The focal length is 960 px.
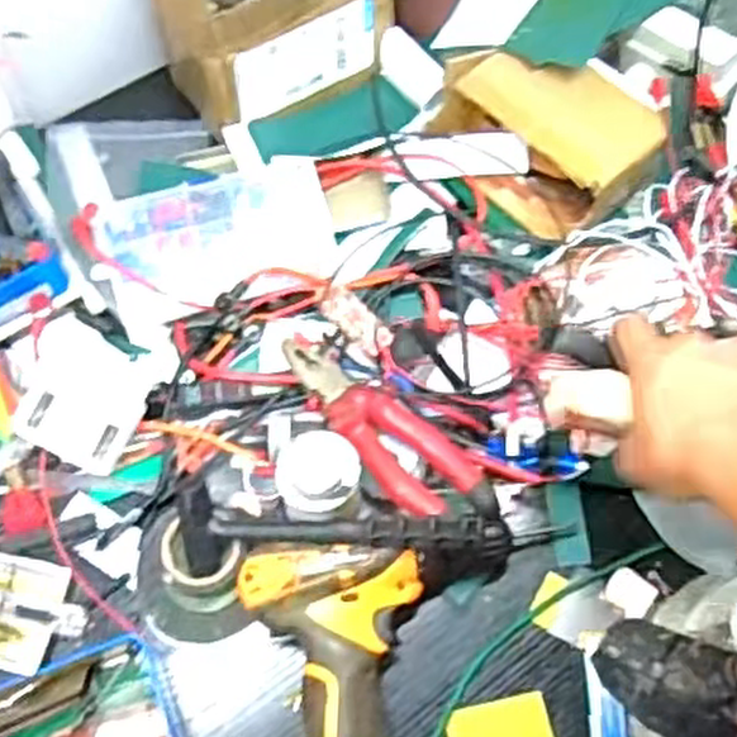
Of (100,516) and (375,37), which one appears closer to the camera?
(100,516)

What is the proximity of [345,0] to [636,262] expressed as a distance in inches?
12.05

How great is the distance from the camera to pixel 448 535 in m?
0.614

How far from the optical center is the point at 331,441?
64.9 centimetres

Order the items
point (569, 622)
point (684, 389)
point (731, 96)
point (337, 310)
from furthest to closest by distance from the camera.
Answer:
point (731, 96), point (337, 310), point (569, 622), point (684, 389)

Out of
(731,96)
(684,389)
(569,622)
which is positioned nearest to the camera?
(684,389)

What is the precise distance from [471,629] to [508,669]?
35mm

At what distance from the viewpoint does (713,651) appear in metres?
0.575

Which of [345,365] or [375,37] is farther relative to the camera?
[375,37]

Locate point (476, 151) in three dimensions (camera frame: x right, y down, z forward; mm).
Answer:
(89, -180, 788)

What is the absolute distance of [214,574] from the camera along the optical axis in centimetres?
65.8

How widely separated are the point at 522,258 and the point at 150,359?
0.993 feet

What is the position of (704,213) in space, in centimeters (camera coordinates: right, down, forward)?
(27.5, -12.8, 78.8)

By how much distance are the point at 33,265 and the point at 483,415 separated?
0.351 m

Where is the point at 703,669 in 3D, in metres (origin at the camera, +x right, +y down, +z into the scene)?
(0.195, 0.175, 0.571)

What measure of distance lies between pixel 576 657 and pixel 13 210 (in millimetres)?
520

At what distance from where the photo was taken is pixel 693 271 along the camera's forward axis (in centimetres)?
75.0

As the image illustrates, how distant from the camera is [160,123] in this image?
832 mm

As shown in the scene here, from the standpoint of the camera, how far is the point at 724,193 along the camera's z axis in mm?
816

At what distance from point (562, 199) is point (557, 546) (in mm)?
281

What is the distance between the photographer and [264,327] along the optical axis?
74.0 centimetres

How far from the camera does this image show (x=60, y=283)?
2.356 feet

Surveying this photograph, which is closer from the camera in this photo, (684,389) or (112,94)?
(684,389)
